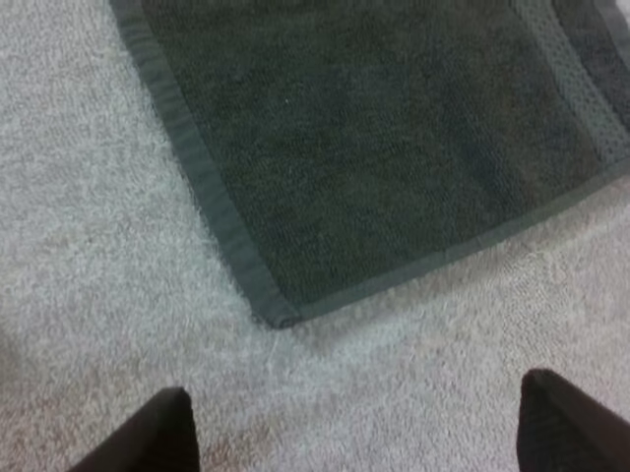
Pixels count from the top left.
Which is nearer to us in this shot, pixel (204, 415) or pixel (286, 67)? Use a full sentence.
Checking pixel (204, 415) against pixel (286, 67), the one with less depth is pixel (204, 415).

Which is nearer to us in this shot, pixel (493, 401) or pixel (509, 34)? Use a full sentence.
Checking pixel (493, 401) against pixel (509, 34), the one with less depth is pixel (493, 401).

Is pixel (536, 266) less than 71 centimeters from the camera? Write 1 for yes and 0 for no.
1

